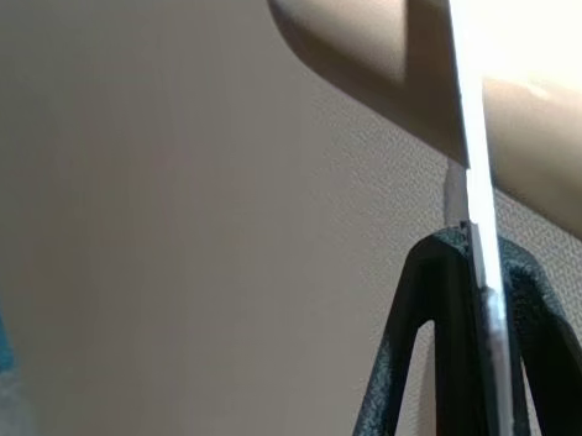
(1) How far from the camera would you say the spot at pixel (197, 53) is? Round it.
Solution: That's 31 centimeters.
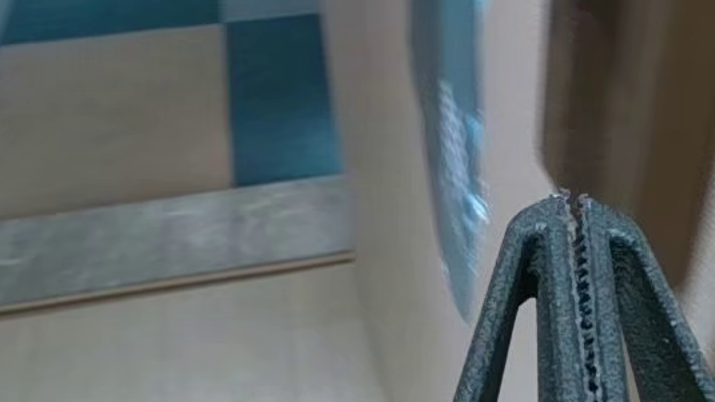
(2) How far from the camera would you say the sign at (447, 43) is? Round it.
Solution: That's 20 centimeters.
